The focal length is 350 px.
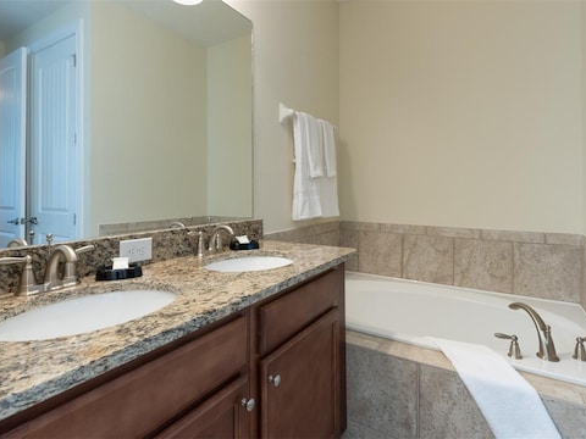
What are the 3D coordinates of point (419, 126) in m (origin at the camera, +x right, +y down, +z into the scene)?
(0.90, -0.67, 2.56)

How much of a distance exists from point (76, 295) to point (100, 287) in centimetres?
7

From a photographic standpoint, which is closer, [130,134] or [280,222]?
[130,134]

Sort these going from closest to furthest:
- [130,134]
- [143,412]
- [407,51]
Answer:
1. [143,412]
2. [130,134]
3. [407,51]

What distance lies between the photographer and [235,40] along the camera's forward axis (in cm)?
182

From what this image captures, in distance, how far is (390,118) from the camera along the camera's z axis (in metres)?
2.68

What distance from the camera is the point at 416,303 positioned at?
7.94 feet

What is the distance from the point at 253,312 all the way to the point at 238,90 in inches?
51.5

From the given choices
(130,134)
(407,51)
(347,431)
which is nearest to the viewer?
(130,134)

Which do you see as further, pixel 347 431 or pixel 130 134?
pixel 347 431

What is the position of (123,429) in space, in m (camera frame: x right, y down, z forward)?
(-0.30, 0.37, 0.61)

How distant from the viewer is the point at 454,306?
2301 mm

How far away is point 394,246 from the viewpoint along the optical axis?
2696 millimetres

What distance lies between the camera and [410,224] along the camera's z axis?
2629 mm

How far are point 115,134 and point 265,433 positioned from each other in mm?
1122

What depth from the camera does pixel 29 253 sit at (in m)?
0.94

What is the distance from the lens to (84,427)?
1.81ft

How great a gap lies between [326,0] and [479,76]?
1.24 m

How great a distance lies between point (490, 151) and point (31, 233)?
2.49 metres

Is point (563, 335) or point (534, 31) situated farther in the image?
point (534, 31)

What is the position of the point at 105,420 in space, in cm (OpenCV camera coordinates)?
(-32, 34, 58)

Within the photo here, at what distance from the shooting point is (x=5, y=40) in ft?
3.19

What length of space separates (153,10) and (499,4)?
2121 mm
